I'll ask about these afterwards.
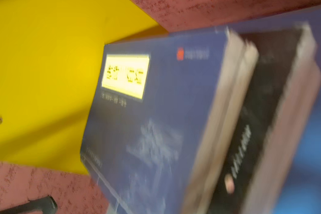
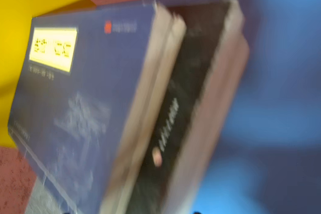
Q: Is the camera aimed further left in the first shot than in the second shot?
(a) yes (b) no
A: a
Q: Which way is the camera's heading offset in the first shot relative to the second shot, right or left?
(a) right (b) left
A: b
